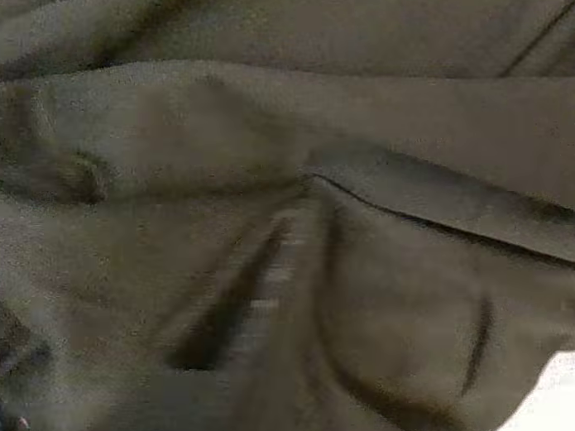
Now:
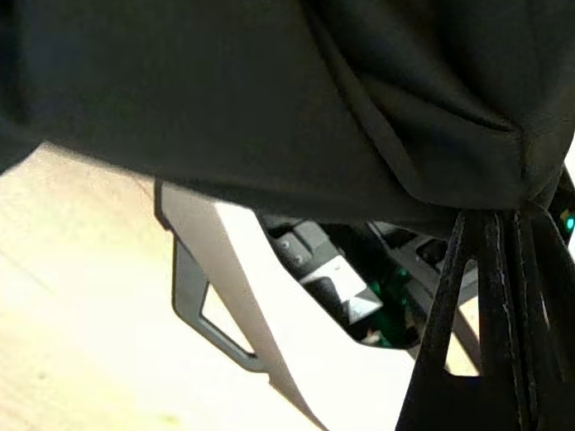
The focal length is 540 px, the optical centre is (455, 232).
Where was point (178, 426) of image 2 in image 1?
out of view
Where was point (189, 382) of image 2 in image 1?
out of view
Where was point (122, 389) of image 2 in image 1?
out of view
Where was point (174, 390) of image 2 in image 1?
out of view
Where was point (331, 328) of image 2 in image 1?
out of view
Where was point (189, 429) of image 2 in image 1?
out of view
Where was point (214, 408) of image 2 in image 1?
out of view
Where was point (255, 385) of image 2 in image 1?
out of view
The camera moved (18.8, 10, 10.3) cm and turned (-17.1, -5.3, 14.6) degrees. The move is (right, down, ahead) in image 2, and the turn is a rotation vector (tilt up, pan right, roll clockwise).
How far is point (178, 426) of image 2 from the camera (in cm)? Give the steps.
In image 1: out of view, so can't triangulate
Estimated depth ≈ 94.4 cm
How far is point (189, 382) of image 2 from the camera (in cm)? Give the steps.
In image 1: out of view, so can't triangulate
Estimated depth ≈ 89.9 cm
